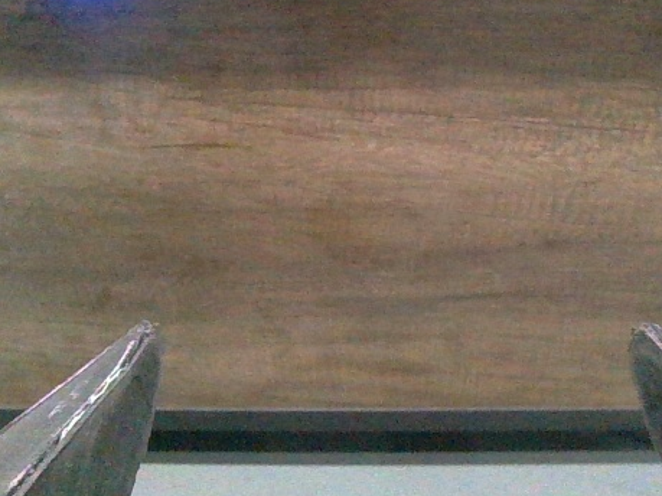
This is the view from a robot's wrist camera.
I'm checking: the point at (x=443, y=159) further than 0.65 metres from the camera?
No
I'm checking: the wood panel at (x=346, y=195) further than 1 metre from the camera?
No
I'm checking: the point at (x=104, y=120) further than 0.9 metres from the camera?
No
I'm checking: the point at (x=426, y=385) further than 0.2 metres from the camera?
Yes
